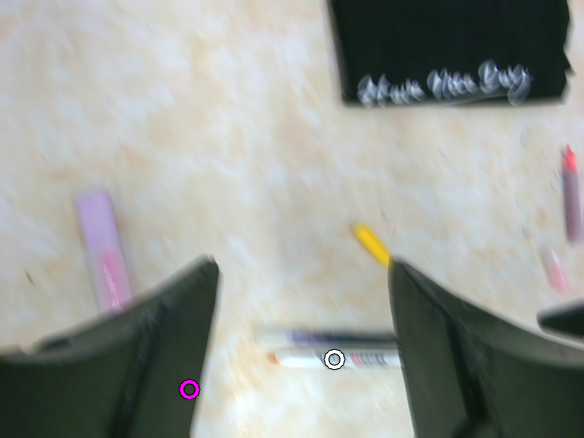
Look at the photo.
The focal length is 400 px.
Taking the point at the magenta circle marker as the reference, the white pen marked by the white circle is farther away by 8.1 inches.
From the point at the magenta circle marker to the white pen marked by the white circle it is 8.9 inches.
